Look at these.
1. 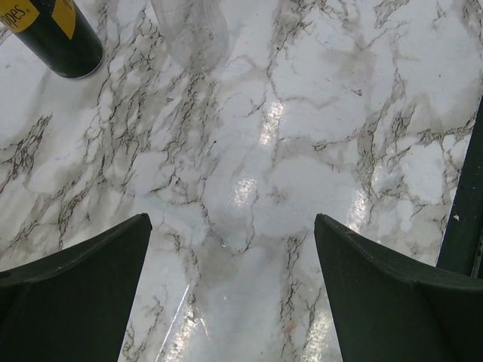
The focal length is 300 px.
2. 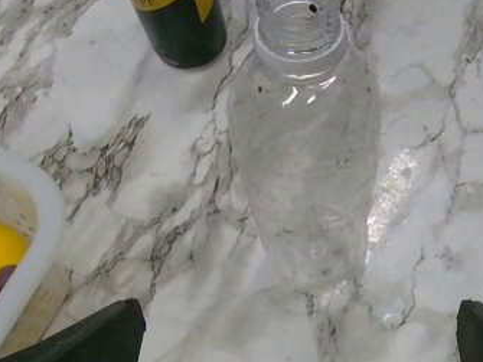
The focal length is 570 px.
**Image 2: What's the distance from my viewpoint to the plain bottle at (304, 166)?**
approx. 223mm

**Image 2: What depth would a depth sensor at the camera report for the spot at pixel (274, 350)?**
approx. 342mm

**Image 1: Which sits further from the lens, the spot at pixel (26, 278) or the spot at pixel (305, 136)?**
the spot at pixel (305, 136)

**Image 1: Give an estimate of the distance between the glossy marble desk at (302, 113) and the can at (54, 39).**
approx. 223mm

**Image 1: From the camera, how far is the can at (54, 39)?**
approx. 245mm

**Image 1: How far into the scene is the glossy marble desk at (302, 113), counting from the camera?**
approx. 279mm

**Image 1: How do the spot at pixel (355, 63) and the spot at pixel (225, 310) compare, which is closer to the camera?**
the spot at pixel (225, 310)

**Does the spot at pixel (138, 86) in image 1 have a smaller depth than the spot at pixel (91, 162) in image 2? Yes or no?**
yes

